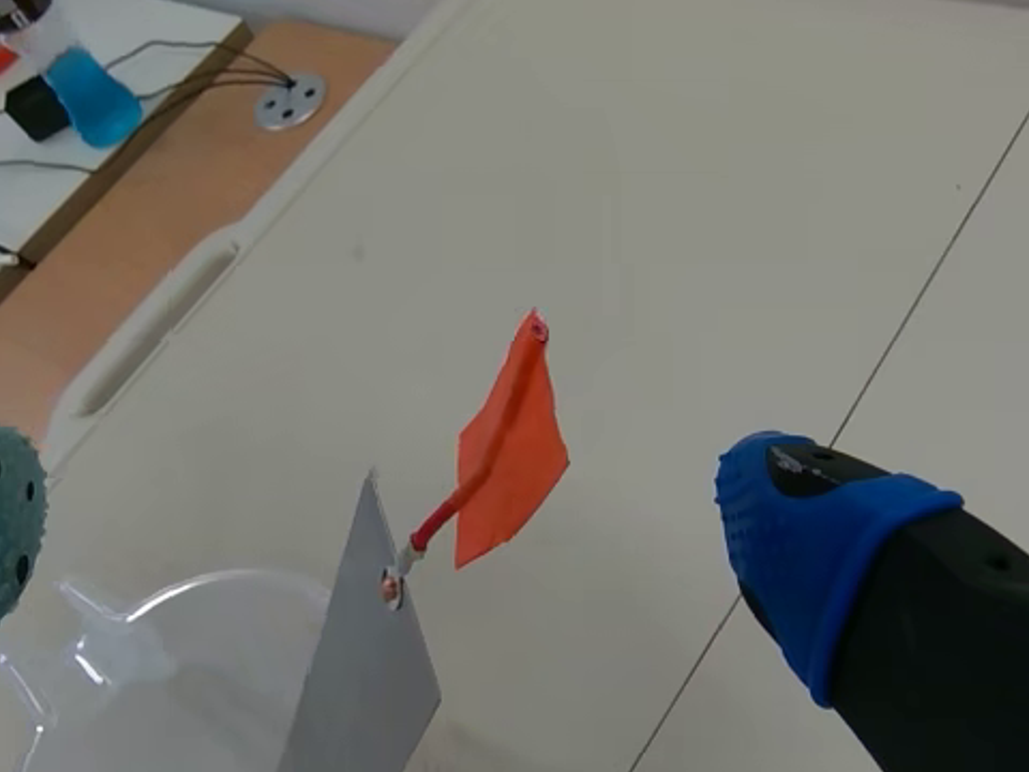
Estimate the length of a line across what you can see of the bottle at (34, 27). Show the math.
Physical size ≈ 6.0 cm
Edge pixels: (11, 48), (59, 6)
Size in the image = √((59 − 11)² + (48 − 6)²) = 64 px
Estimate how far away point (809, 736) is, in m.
0.225
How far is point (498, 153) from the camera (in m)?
0.368
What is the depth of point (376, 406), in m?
0.322
